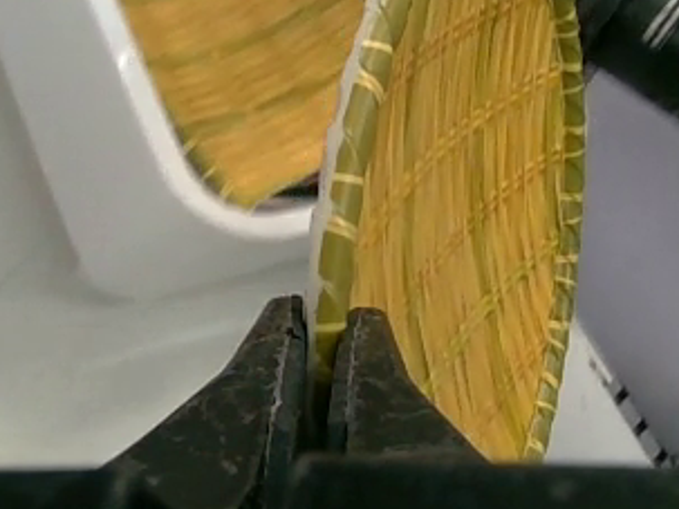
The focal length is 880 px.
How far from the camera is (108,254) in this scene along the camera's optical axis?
1.371ft

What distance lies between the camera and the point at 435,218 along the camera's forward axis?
205 millimetres

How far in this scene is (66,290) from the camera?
1.522 feet

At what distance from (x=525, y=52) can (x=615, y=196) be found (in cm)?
48.8

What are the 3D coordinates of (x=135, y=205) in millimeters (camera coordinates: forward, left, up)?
(371, 85, 21)

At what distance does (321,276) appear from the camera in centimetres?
13.2

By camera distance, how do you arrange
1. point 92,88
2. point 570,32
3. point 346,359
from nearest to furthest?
point 346,359, point 570,32, point 92,88

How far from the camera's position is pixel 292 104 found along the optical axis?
0.474 m

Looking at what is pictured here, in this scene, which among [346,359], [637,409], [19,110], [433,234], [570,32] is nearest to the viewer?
[346,359]

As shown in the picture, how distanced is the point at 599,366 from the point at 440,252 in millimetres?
532

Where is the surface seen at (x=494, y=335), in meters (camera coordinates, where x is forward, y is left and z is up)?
(0.241, -0.042, -0.022)

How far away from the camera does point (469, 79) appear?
0.677 feet

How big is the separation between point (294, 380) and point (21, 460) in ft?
1.164

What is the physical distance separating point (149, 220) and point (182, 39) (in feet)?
0.500

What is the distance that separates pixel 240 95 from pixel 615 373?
0.437m

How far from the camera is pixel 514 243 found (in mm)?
246

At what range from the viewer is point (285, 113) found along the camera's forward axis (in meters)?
0.472

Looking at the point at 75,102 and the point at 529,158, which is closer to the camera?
the point at 529,158

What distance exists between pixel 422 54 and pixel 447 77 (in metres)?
0.016

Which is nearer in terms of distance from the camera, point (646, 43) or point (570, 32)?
point (570, 32)

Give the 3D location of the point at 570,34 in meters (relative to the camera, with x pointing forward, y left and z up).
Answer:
(0.245, -0.065, 0.062)

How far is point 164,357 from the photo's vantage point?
48.1 cm
